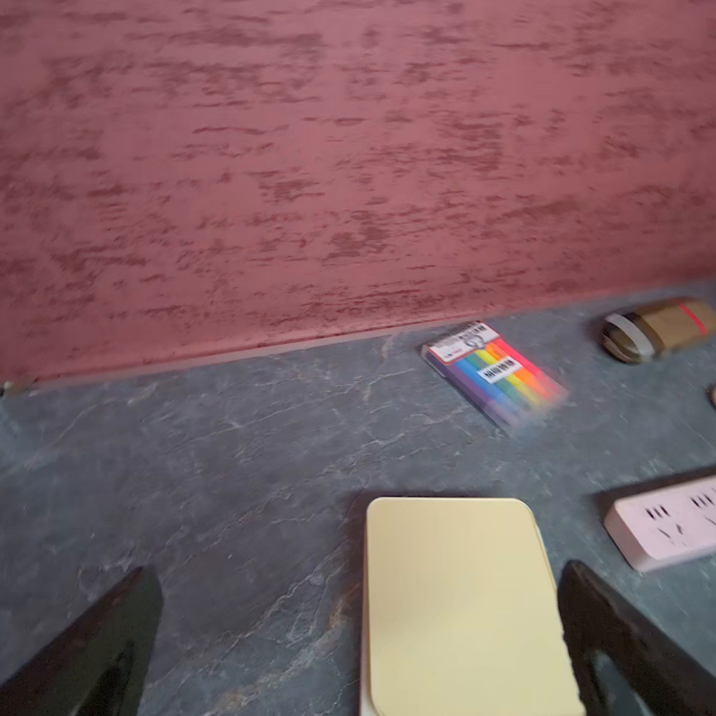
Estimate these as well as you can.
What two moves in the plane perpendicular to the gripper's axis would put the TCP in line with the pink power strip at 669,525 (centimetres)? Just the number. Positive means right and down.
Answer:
[+23.8, +15.8]
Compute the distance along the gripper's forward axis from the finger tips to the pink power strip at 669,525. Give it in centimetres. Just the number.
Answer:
15.5
